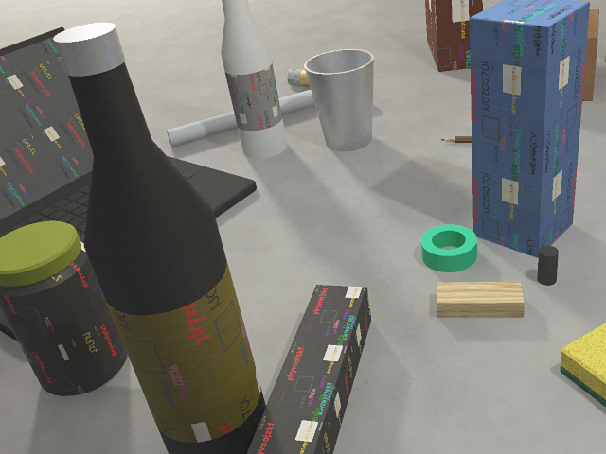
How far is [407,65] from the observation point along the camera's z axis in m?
1.081

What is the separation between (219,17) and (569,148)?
1.097m

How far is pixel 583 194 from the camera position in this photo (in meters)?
0.686

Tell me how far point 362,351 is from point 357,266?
12.0cm

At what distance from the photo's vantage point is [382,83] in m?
1.032

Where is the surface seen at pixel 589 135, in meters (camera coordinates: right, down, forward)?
(0.348, -0.111, 0.790)

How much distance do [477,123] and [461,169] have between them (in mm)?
189

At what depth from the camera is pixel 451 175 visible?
0.761 meters

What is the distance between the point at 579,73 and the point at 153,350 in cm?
41.4

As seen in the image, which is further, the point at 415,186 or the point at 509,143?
the point at 415,186

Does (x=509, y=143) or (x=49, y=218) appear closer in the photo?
(x=509, y=143)

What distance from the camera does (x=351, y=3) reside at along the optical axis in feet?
4.770

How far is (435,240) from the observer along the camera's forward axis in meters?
0.637

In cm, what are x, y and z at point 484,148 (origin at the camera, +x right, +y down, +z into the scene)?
(16.4, -7.0, 59.2)

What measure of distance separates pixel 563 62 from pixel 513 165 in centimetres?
9.7

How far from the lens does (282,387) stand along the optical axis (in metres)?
0.473

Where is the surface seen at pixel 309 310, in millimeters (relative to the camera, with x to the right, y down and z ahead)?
(5, 68, 539)

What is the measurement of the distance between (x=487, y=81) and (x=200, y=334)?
0.327 meters

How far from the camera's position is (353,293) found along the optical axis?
0.548m

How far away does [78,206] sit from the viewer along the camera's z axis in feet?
2.654
